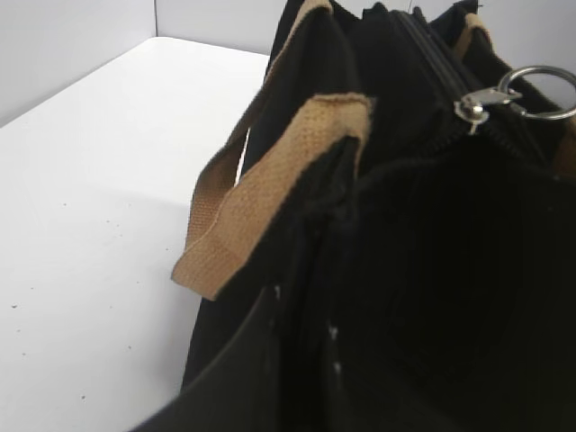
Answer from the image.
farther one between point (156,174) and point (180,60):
Point (180,60)
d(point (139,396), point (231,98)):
40 centimeters
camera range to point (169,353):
26 centimeters
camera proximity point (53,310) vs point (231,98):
Point (53,310)
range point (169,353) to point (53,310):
8 centimeters
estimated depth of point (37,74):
48 centimeters
